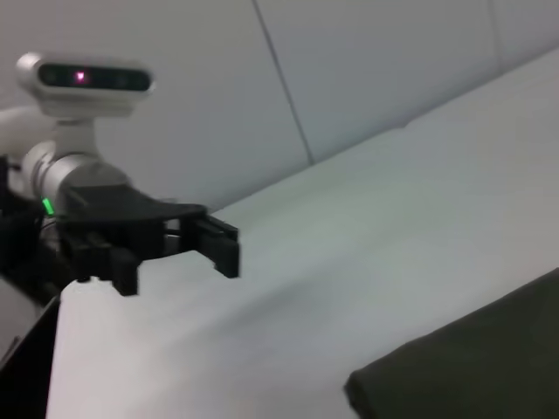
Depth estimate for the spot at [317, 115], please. 0.879 meters
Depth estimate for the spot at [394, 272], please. 0.524 meters
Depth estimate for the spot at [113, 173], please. 0.423 meters
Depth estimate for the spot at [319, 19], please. 0.828 meters
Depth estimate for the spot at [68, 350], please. 0.615 meters
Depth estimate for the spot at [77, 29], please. 0.724 meters
